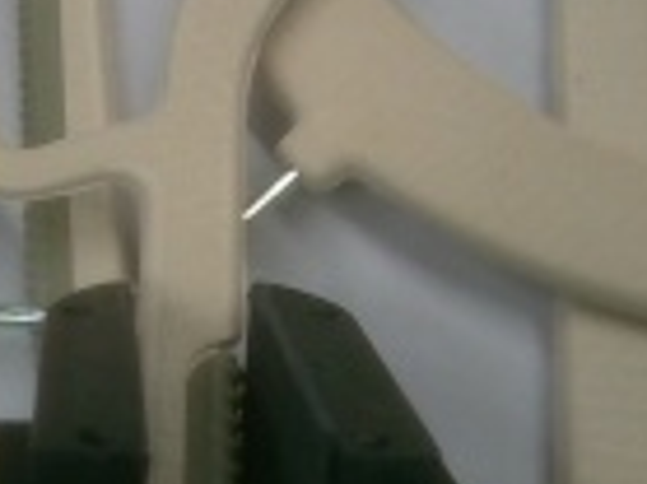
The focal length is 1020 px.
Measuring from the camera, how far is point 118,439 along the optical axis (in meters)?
0.070

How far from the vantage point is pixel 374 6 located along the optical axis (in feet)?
0.436

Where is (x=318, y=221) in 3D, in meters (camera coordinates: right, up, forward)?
(-0.001, 0.002, 0.128)

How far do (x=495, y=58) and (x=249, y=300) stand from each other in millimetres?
61

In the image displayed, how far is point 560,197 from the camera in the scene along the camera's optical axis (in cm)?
12.4

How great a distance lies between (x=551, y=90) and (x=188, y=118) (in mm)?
58

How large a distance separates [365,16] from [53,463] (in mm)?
81

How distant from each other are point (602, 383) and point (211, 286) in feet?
0.161

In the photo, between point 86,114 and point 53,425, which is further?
point 86,114

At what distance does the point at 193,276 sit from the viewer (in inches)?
3.58

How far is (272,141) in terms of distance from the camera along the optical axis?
130 millimetres

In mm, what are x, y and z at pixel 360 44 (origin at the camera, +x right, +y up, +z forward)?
(4, 24, 130)

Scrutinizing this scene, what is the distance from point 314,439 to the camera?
73 mm

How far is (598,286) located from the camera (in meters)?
0.120

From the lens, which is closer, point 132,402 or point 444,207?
point 132,402

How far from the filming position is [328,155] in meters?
0.123

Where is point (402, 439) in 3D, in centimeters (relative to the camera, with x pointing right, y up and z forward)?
(0.5, -1.4, 7.3)

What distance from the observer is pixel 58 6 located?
13.9 centimetres

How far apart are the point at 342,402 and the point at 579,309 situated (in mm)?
53

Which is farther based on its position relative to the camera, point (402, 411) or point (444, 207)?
point (444, 207)

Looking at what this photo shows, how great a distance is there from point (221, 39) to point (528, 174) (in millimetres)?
44
